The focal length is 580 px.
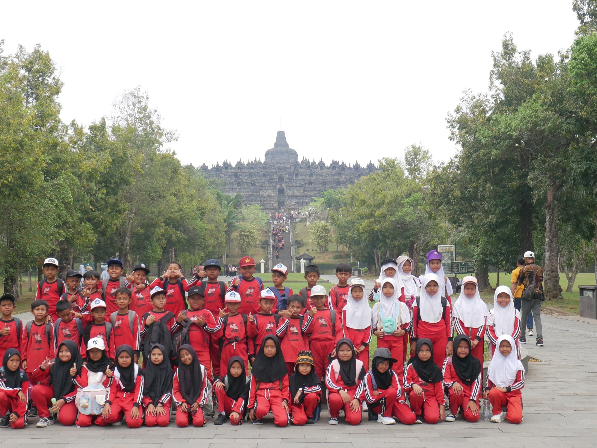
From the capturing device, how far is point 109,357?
613cm

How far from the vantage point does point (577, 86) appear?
15910 millimetres

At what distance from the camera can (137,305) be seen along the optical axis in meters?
7.26

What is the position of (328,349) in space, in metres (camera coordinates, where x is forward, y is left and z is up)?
(6.51, -0.33, -1.41)

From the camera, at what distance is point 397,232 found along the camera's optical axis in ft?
126

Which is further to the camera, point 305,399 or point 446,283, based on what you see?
point 446,283

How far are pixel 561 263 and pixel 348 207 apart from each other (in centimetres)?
1963

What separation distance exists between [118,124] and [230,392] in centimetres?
2789

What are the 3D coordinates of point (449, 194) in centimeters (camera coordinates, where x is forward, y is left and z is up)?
(2516, -654, 126)

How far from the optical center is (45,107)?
2195cm

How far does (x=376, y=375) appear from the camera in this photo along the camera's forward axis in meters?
5.91

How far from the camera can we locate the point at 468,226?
83.3 ft

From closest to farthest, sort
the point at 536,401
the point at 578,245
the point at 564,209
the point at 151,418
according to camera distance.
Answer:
the point at 151,418 < the point at 536,401 < the point at 564,209 < the point at 578,245

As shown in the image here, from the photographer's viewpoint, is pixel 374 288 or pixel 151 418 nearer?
pixel 151 418

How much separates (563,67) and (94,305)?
1763 centimetres

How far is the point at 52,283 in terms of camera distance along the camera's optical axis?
7.41 metres

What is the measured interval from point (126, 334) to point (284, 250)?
58950 mm

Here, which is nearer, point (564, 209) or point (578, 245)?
point (564, 209)

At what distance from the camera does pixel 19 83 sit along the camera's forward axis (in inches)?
801

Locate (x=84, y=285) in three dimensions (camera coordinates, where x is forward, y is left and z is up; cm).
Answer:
(763, 286, -82)

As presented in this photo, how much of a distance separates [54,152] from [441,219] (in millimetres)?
21061

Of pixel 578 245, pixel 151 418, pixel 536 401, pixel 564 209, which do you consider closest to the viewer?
pixel 151 418

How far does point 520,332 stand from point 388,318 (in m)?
1.62
